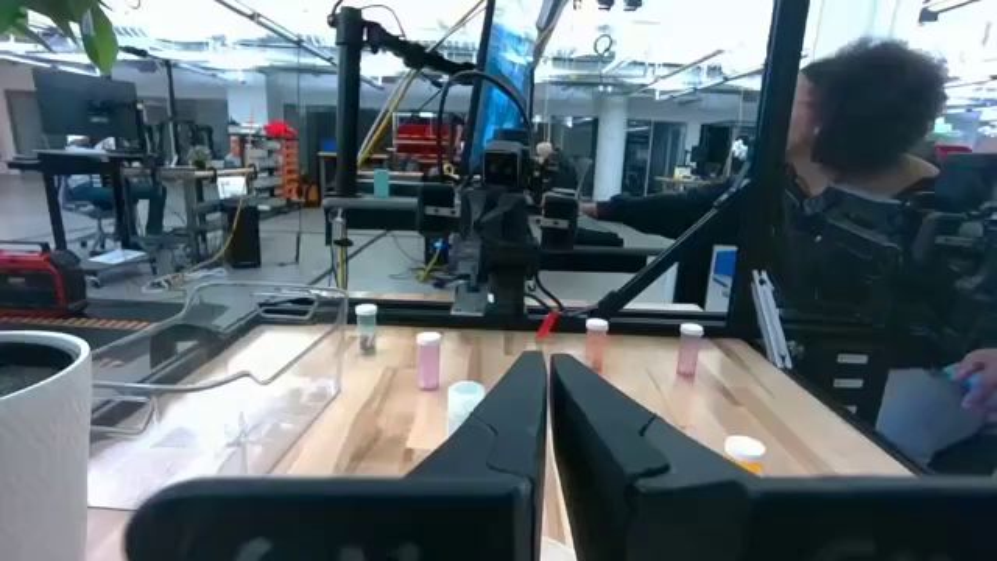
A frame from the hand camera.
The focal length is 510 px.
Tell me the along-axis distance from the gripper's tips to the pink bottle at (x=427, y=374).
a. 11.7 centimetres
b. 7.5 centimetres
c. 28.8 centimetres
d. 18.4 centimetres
c
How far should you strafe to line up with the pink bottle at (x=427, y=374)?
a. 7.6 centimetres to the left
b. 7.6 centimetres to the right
a
